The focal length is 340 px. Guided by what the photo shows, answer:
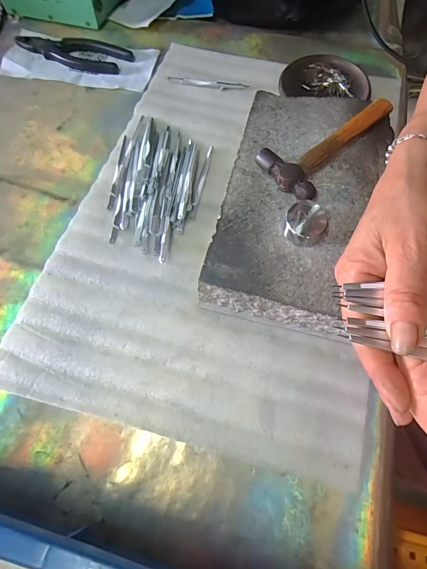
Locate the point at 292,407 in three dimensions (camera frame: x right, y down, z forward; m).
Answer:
(0.068, 0.101, 0.300)

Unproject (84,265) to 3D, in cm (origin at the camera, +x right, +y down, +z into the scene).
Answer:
(-12.7, -2.2, 35.3)

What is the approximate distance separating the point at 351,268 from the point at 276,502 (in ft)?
0.636

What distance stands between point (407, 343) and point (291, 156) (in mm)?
211

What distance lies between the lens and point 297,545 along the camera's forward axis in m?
0.272

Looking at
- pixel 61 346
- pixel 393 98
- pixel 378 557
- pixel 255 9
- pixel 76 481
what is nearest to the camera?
pixel 378 557

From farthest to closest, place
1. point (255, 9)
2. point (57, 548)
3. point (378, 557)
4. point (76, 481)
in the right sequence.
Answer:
point (255, 9) → point (76, 481) → point (378, 557) → point (57, 548)

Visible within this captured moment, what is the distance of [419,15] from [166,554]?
1505mm

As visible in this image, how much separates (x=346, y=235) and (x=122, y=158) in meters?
0.264

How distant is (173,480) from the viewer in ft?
0.964

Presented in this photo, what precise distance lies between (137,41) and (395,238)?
0.487 meters

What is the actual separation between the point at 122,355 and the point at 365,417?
0.214m

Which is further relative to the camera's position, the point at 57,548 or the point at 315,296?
the point at 315,296

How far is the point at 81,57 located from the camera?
1.529 ft

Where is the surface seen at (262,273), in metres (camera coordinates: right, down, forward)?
(0.041, -0.010, 0.279)

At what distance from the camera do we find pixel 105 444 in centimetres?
30.5

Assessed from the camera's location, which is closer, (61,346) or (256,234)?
(256,234)

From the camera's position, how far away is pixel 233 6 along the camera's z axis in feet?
1.498

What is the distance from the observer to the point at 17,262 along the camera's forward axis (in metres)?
0.364

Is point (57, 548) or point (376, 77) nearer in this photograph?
point (57, 548)

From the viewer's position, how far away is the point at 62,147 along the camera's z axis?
412 millimetres

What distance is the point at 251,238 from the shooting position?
0.289m

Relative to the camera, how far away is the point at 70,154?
1.335ft
